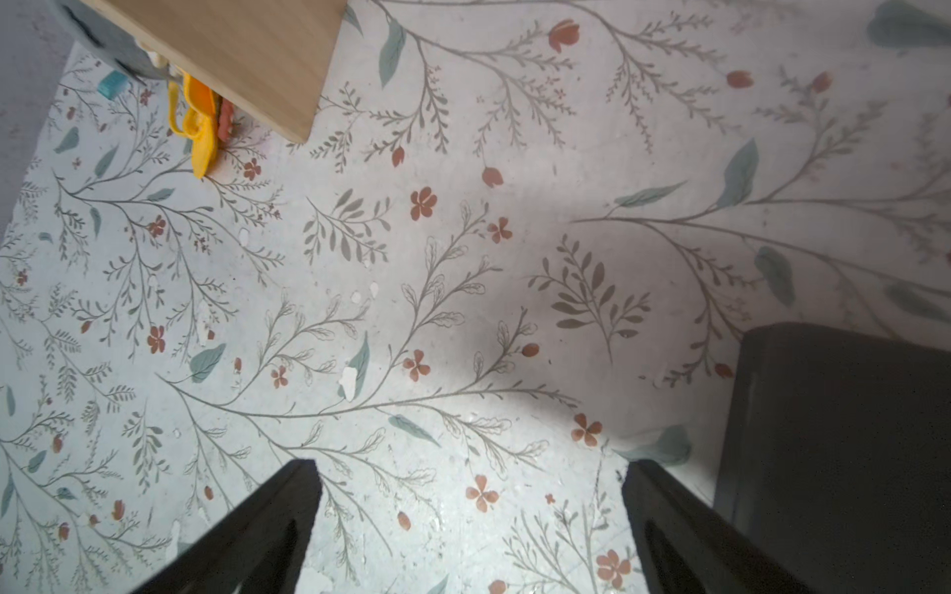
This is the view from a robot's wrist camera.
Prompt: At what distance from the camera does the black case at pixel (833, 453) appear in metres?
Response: 0.103 metres

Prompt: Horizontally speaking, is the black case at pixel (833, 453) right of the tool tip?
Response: yes

